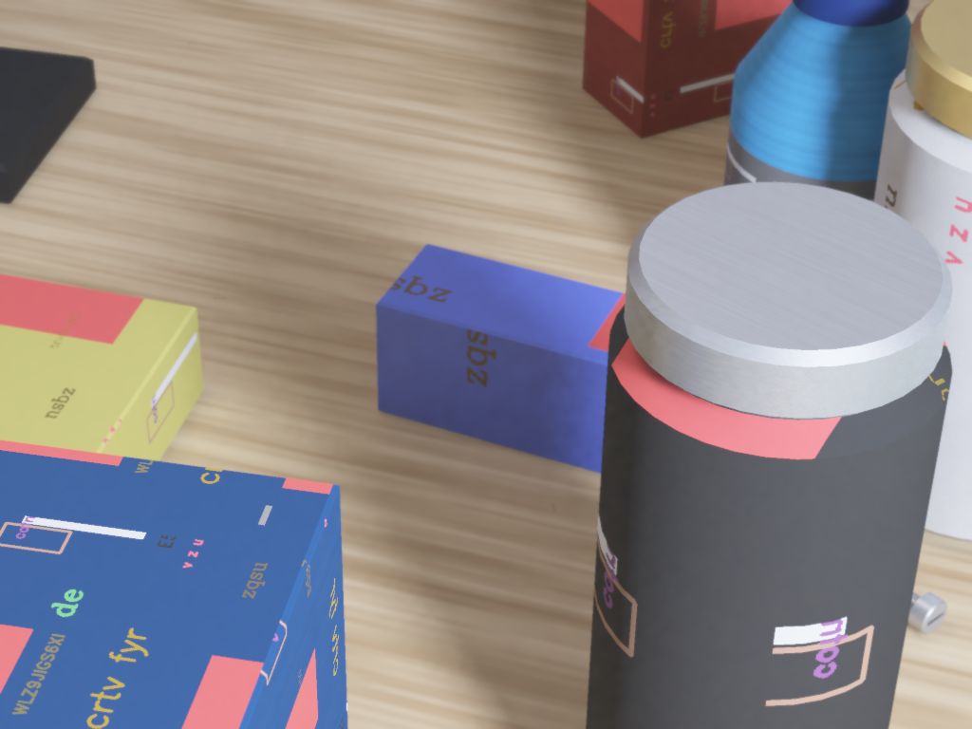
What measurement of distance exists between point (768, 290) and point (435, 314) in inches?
7.69

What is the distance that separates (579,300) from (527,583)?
0.265ft

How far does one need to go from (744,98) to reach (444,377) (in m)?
0.108

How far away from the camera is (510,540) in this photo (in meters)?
0.545

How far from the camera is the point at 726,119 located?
0.719m

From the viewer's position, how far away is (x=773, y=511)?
0.377 metres

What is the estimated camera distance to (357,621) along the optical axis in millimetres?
520

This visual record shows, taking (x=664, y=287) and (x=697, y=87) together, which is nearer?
(x=664, y=287)

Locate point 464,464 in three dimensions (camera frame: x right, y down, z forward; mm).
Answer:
(-6, 27, 569)

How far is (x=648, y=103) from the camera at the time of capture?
2.296 ft

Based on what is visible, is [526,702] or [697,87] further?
[697,87]

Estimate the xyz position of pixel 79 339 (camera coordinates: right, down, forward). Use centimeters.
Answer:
(-10.7, -0.7, 56.3)

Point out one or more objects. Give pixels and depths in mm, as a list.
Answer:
- jar (766, 462): 371 mm

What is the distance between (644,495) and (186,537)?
0.112 metres

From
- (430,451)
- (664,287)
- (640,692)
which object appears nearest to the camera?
(664,287)

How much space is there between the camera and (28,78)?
70.4cm

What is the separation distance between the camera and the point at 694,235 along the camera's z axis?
0.390 meters

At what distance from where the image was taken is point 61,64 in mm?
712
